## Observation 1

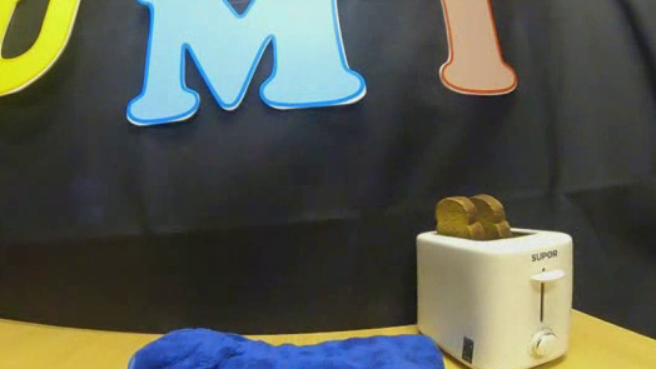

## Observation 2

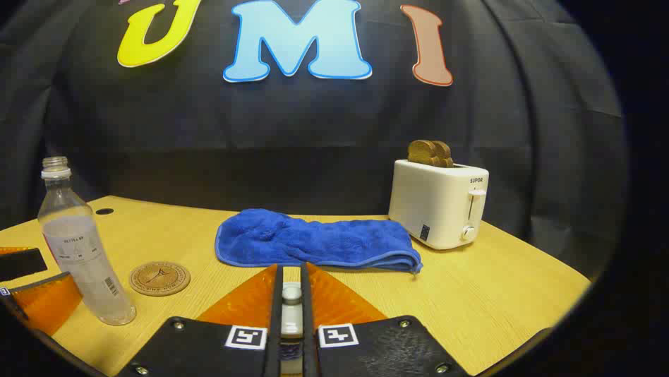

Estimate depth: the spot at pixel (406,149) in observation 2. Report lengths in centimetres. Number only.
56.6

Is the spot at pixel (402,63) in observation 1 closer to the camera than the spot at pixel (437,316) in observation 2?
no

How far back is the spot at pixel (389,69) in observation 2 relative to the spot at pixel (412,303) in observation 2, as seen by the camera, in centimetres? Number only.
28.5

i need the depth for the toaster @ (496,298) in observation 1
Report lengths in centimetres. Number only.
34.8

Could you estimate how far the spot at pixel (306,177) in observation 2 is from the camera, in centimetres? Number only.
54.6

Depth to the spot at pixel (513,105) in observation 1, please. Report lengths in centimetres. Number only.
63.0

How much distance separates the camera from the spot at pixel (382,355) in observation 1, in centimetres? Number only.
37.1

